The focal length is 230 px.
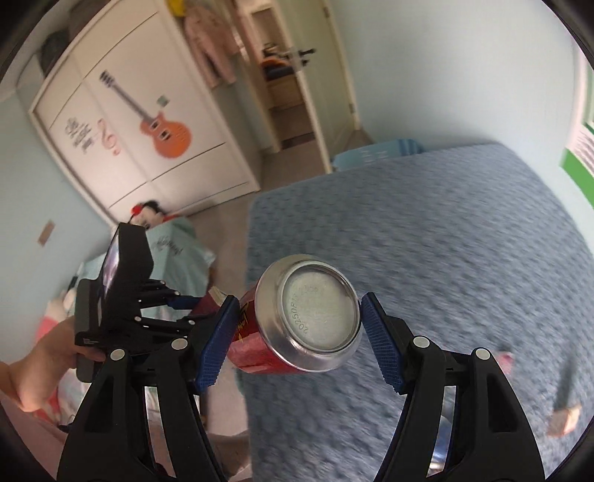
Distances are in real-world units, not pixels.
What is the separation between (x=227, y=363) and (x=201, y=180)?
1380mm

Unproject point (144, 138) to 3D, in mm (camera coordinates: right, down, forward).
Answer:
(-1189, -801, 1317)

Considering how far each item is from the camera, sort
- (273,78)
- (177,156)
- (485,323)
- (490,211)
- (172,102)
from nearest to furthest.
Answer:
(485,323)
(490,211)
(172,102)
(177,156)
(273,78)

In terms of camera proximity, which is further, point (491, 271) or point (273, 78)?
point (273, 78)

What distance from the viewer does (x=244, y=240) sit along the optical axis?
146.0 cm

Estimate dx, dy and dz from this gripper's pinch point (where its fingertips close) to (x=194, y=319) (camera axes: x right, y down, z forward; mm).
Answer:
(-117, 48, 94)

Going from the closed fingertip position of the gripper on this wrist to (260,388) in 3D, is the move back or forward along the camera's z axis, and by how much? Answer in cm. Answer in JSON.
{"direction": "forward", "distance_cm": 11.6}

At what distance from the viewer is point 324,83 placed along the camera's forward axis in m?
1.256

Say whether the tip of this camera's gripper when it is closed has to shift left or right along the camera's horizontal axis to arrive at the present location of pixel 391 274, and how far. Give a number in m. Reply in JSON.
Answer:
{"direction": "right", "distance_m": 0.125}

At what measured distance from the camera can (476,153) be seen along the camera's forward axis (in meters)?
0.387

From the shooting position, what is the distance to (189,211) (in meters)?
1.873

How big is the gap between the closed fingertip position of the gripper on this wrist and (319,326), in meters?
0.031

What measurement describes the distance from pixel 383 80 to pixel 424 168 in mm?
1000

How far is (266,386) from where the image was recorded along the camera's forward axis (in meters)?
0.245

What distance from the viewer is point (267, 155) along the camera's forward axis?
82.52 inches

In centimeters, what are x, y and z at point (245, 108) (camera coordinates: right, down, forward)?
(-46.6, -116.1, 168.1)

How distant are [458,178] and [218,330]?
47.4 centimetres

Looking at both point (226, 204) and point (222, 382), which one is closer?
point (222, 382)

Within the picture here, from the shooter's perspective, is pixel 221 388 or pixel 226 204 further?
pixel 226 204

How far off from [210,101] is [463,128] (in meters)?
1.404

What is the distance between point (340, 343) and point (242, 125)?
191.0 cm

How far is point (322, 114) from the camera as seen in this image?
1.318 meters

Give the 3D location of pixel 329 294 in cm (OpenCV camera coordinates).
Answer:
(1.5, 2.6, 11.1)

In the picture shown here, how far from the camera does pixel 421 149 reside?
0.923 metres

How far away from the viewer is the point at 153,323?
0.171 meters

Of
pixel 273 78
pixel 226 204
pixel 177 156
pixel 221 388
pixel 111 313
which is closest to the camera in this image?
pixel 111 313

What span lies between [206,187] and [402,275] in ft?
5.825
